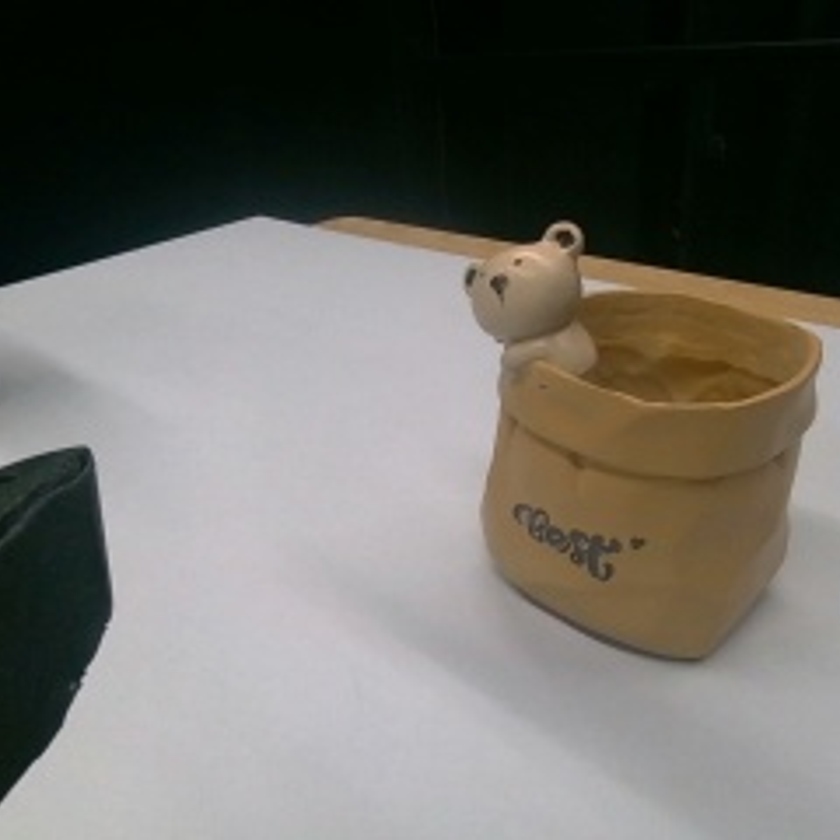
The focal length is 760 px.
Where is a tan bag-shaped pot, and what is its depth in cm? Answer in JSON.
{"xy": [645, 446], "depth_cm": 17.0}
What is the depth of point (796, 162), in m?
1.608
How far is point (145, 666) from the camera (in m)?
0.213
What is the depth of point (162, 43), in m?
1.003
